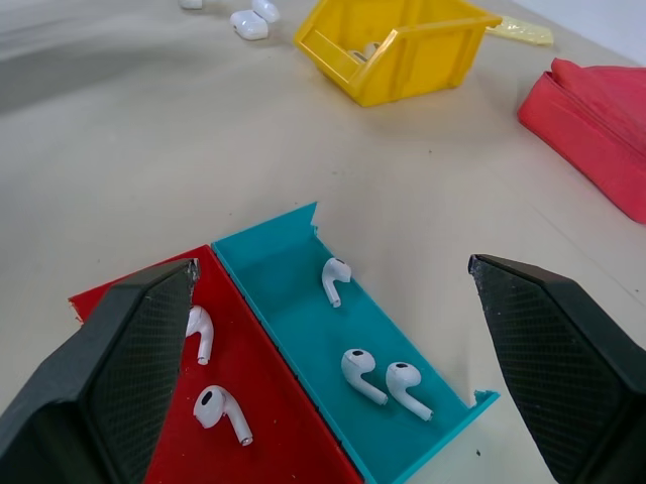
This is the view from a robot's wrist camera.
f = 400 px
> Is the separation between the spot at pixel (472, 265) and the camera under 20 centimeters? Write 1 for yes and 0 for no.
1
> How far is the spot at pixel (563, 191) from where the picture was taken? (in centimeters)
I'd say 34.9 centimeters.
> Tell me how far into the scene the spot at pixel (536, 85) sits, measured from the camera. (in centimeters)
Maybe 41.3 centimeters.
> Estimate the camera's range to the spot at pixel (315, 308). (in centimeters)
Somewhere near 23.7 centimeters.
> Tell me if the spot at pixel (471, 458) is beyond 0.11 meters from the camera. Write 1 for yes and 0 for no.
1
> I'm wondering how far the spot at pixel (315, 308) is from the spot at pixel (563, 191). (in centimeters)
I get 25.8 centimeters.
